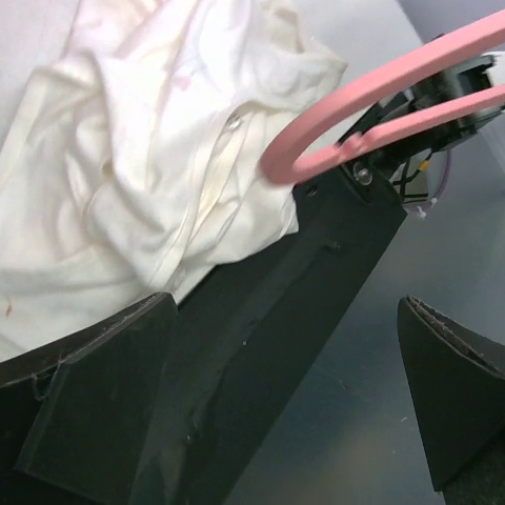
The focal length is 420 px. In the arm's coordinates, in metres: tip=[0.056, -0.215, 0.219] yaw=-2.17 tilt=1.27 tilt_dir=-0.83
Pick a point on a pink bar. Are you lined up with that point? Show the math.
Pink bar: pixel (472, 44)
Where the gripper would land if it went straight down: (127, 345)
Offset right in the picture ≈ 0.033 m
Offset up in the picture ≈ 0.088 m
Picture right, in the arm's axes = (cos(yaw), sin(yaw)) = (cos(-2.17), sin(-2.17)) = (-0.564, -0.826)
Picture up, in the arm's axes = (-sin(yaw), cos(yaw)) = (0.826, -0.564)
Move = offset right × picture right + offset up × picture up = 0.033 × (-0.564, -0.826) + 0.088 × (0.826, -0.564) = (0.054, -0.077) m
New position = tip + move = (0.056, -0.215) + (0.054, -0.077) = (0.110, -0.292) m
Length of the move = √(0.054² + (-0.077)²) = 0.094 m
Lined up (within 0.02 m)? 0.094 ≥ 0.02, so no
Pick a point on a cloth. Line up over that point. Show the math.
Cloth: pixel (126, 188)
Where the gripper would land if it went straight down: (127, 345)
Offset right in the picture ≈ -0.038 m
Offset up in the picture ≈ 0.076 m
Picture right, in the arm's axes = (cos(yaw), sin(yaw)) = (cos(-2.17), sin(-2.17)) = (-0.564, -0.826)
Picture up, in the arm's axes = (-sin(yaw), cos(yaw)) = (0.826, -0.564)
Move = offset right × picture right + offset up × picture up = -0.038 × (-0.564, -0.826) + 0.076 × (0.826, -0.564) = (0.084, -0.011) m
New position = tip + move = (0.056, -0.215) + (0.084, -0.011) = (0.140, -0.226) m
Length of the move = √(0.084² + (-0.011)²) = 0.085 m
Lined up already (within 0.02 m)? 0.085 ≥ 0.02, so no
